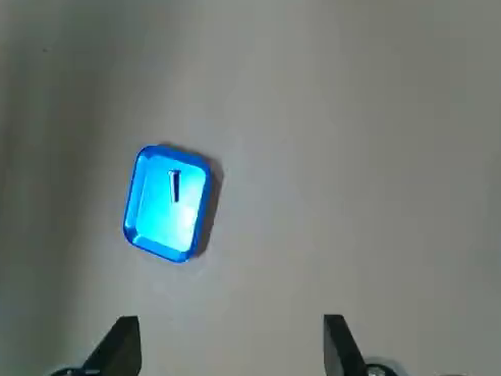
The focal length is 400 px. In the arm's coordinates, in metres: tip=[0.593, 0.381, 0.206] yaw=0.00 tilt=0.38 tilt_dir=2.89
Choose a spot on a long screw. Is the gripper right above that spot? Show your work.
Long screw: pixel (174, 186)
Where the gripper would land: (331, 242)
Error right in the picture ≈ -0.156 m
Error up in the picture ≈ 0.049 m
Picture right, in the arm's axes = (cos(yaw), sin(yaw)) = (cos(0.00), sin(0.00)) = (1.000, 0.000)
Picture up, in the arm's axes = (-sin(yaw), cos(yaw)) = (0.000, 1.000)
Move = error right × picture right + error up × picture up = -0.156 × (1.000, 0.000) + 0.049 × (0.000, 1.000) = (-0.156, 0.049) m
New position = tip + move = (0.593, 0.381) + (-0.156, 0.049) = (0.437, 0.430) m
Distance to move = √((-0.156)² + 0.049²) = 0.164 m
Lined up (within 0.02 m)? 0.164 ≥ 0.02, so no
